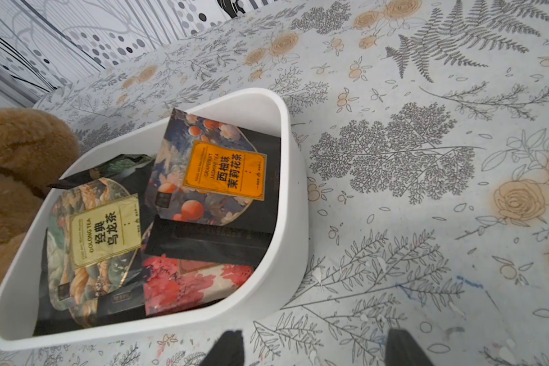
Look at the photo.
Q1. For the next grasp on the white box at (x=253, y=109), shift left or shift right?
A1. left

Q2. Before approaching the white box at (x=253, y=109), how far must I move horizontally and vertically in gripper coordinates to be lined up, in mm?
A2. left 52 millimetres / up 21 millimetres

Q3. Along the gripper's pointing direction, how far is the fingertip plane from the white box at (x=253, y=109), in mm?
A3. 182 millimetres

